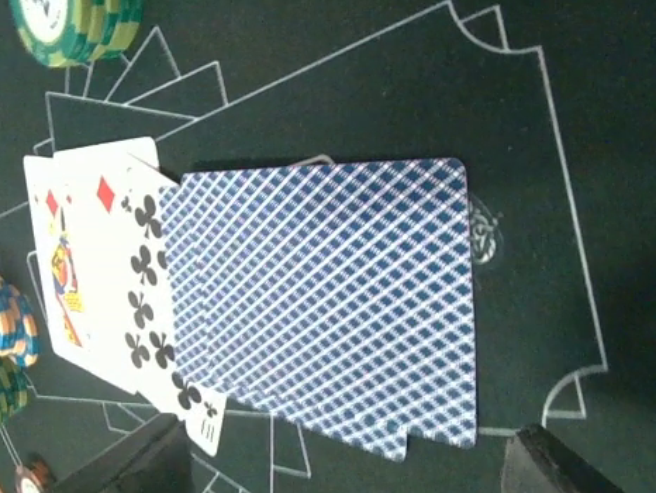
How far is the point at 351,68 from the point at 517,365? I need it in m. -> around 0.071 m
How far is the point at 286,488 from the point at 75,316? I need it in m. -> around 0.116 m
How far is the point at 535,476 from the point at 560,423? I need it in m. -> around 0.024 m
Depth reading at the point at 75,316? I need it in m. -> around 0.223 m
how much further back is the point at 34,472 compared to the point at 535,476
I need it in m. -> around 0.194 m
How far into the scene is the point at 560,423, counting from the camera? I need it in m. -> around 0.105 m
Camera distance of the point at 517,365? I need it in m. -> around 0.109 m
